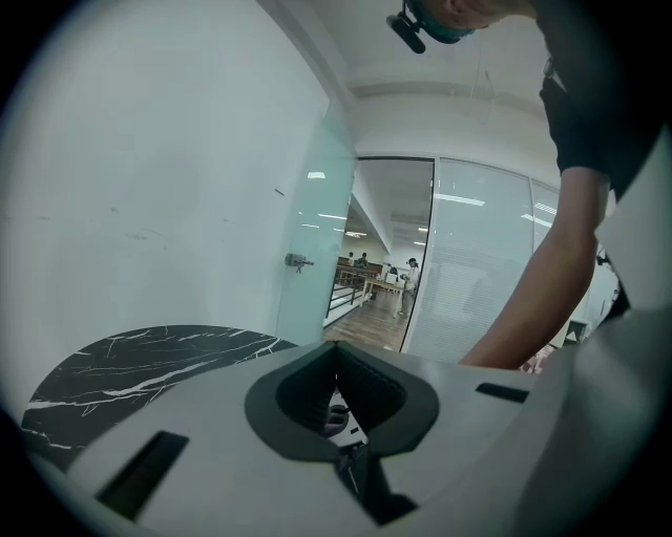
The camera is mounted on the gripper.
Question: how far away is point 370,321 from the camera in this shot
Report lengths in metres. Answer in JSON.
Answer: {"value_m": 3.131}

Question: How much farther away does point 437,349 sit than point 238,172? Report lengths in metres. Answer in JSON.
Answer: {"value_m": 0.630}

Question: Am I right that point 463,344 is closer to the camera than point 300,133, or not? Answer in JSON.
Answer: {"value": false}

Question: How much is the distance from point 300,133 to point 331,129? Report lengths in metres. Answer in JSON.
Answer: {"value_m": 0.462}

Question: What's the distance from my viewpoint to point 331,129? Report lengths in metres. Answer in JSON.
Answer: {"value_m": 1.175}

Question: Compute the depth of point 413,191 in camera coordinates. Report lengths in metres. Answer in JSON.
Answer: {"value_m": 1.967}

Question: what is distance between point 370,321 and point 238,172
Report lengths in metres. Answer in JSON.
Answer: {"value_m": 3.194}

